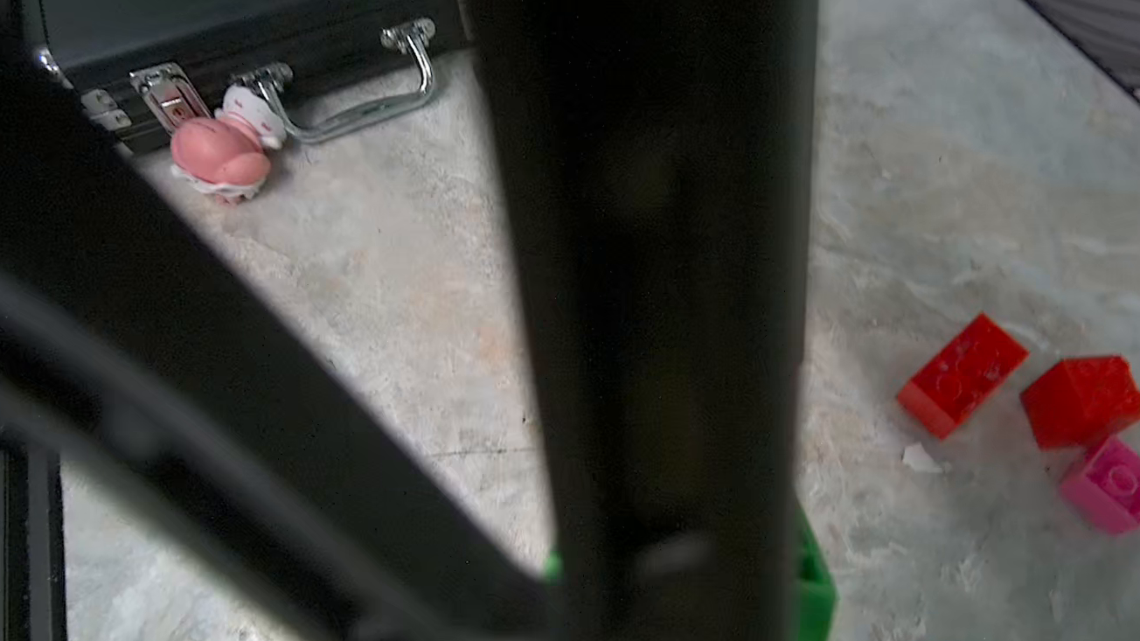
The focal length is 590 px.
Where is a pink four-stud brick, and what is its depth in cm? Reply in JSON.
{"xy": [1108, 486], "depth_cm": 29.0}
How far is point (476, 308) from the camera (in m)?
0.34
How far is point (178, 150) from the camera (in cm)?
35.3
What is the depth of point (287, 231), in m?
0.36
